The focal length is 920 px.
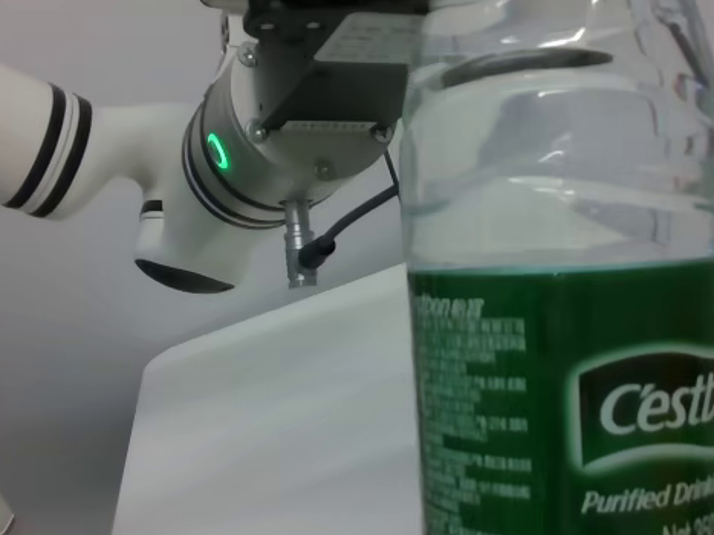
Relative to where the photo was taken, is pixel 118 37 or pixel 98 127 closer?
pixel 98 127

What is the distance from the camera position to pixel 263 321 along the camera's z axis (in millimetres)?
743

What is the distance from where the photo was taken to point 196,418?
630 mm

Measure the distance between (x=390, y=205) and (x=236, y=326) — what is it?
16.3cm

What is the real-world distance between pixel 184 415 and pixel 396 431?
17.8 cm

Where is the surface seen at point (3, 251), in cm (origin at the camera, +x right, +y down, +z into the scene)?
(-27.1, -1.2, 72.7)

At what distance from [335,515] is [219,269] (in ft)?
0.48

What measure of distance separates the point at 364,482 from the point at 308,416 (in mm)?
96

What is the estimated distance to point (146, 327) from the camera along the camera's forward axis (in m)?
0.77

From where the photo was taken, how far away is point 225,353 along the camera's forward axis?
711 millimetres

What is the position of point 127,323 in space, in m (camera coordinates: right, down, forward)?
(-0.186, 0.046, 0.762)

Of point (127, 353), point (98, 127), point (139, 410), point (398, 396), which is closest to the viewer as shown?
point (98, 127)

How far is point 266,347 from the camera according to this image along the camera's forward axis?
698 millimetres

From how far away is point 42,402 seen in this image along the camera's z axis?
2.548 ft

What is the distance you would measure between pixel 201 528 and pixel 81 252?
30.4cm

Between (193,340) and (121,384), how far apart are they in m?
0.08

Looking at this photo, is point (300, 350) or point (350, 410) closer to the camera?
point (350, 410)

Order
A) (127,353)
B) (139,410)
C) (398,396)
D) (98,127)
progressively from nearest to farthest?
(98,127) → (398,396) → (139,410) → (127,353)

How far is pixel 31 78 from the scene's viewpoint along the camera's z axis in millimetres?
410

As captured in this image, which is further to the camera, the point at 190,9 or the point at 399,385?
the point at 190,9

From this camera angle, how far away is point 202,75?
0.71 meters

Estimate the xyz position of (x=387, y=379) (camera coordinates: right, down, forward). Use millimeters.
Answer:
(20, 72, 591)

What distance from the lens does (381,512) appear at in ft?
1.53
